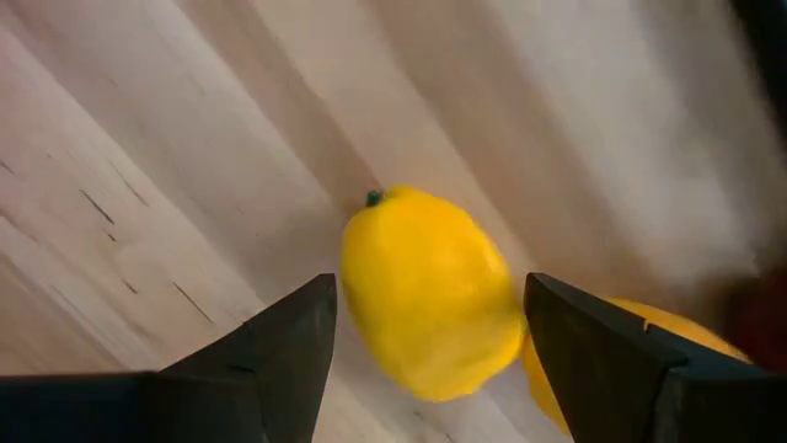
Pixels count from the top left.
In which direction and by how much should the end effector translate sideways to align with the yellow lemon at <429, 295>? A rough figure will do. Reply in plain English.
Looks like 3 millimetres left.
